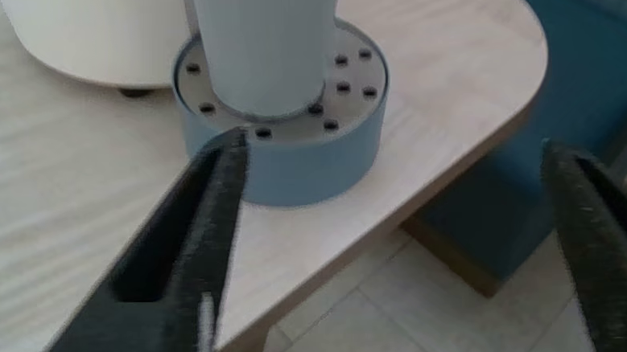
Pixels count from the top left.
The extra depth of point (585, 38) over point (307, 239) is 66 cm.
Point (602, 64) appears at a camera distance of 89 cm.
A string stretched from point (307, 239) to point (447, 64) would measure 18 cm.
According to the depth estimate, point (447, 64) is 38 cm from the camera.
